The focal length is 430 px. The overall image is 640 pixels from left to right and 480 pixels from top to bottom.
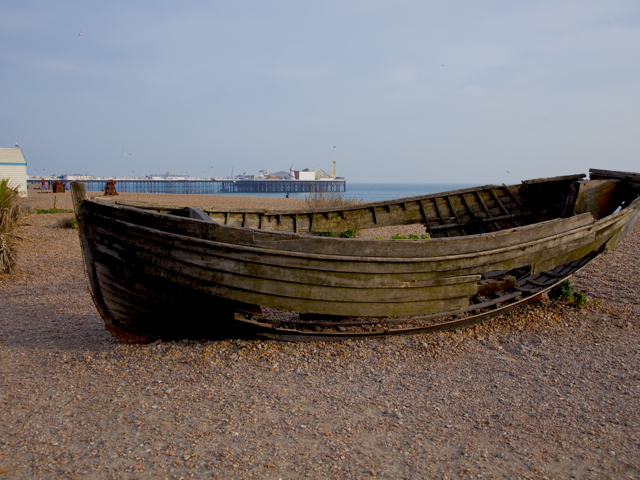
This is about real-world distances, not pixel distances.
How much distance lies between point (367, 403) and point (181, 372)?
200cm

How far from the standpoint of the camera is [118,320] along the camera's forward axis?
16.5 ft

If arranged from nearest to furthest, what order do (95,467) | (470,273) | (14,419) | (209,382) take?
1. (95,467)
2. (14,419)
3. (209,382)
4. (470,273)

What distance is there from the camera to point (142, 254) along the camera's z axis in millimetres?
4550

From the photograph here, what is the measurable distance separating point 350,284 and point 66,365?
3.25 metres

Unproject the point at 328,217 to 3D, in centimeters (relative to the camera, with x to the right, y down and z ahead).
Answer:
(16, -42, 801)

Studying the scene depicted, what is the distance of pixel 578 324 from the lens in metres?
6.01

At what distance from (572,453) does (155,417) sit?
333 centimetres

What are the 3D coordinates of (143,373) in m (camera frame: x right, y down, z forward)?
(-1.86, 1.40, 4.53)

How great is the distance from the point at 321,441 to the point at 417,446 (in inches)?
29.2

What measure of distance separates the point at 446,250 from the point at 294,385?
228cm

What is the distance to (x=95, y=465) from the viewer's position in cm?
304

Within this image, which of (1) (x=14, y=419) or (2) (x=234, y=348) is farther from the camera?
(2) (x=234, y=348)

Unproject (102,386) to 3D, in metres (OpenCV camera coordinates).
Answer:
(-2.15, 1.45, 4.27)

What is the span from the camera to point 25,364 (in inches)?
188

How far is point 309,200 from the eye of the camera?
1869cm

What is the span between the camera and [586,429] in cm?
346

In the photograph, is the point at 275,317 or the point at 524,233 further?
the point at 275,317

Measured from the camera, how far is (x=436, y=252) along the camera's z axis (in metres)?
4.93

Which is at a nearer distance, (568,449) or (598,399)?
(568,449)

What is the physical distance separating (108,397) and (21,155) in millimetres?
35422

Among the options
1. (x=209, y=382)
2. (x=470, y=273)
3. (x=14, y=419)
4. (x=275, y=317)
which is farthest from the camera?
(x=275, y=317)

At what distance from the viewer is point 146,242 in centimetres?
450
